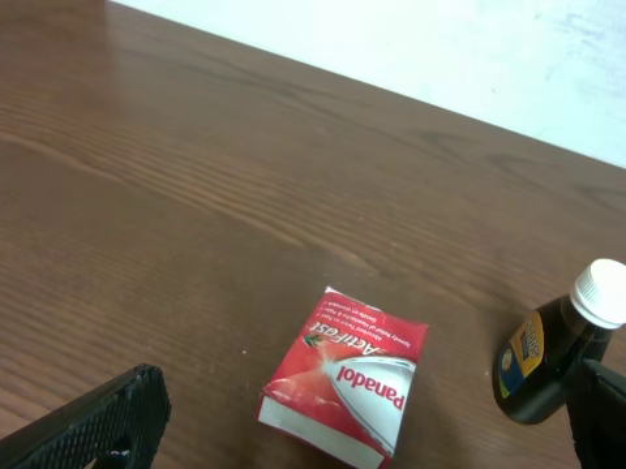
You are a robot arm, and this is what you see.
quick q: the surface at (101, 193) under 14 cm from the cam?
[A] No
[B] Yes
[A]
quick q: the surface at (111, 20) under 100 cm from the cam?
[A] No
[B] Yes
[B]
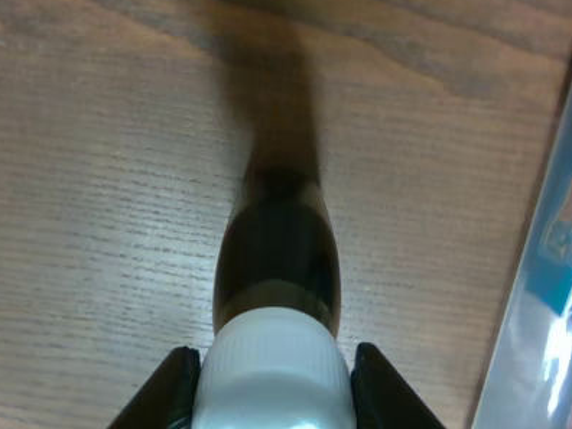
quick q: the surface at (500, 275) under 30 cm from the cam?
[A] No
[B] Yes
[B]
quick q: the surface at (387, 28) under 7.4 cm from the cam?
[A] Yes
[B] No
[B]
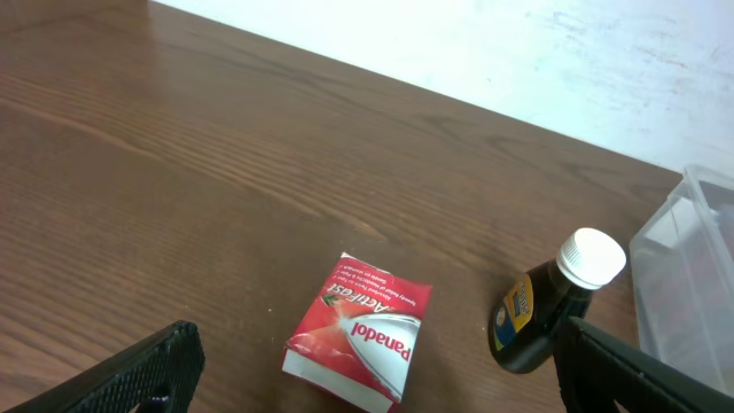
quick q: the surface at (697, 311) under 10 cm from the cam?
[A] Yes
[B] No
[B]
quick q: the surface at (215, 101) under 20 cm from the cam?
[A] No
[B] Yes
[A]
